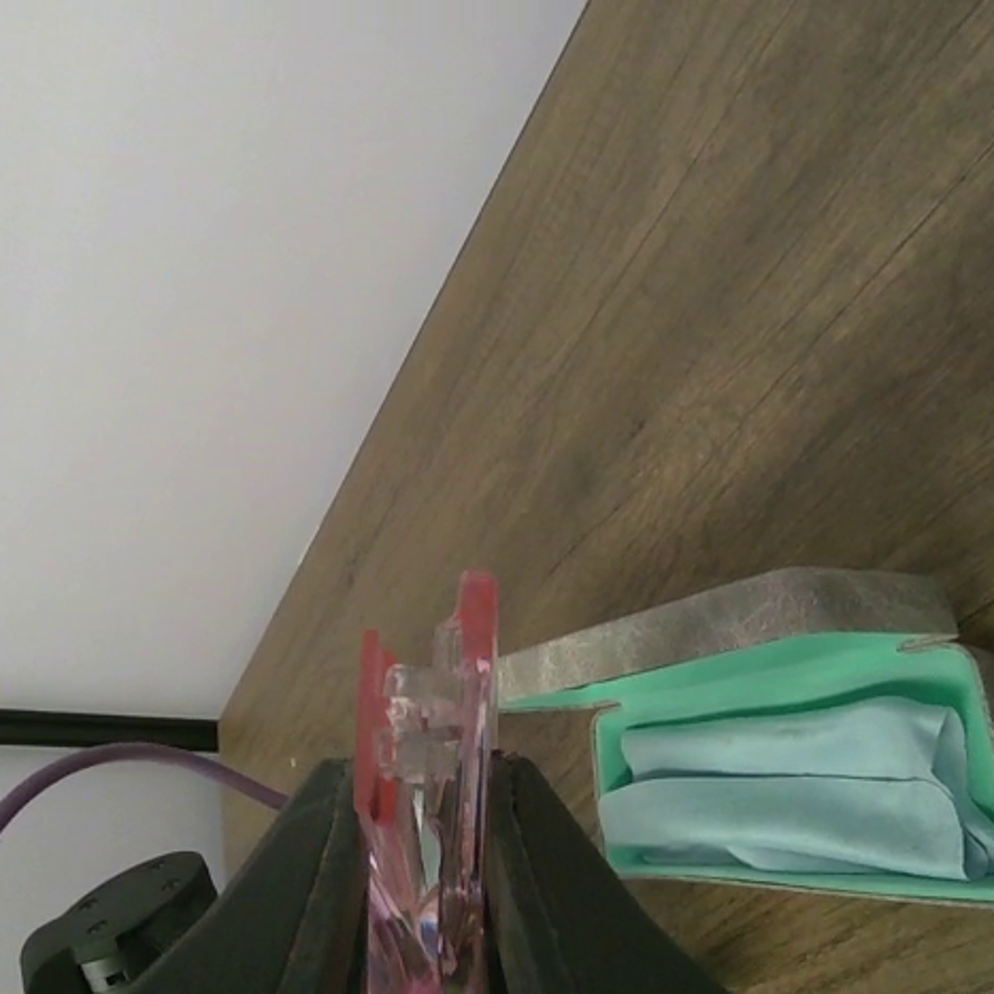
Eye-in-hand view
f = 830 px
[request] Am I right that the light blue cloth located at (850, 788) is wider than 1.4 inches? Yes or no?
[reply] yes
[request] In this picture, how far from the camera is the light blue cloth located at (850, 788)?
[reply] 25.3 centimetres
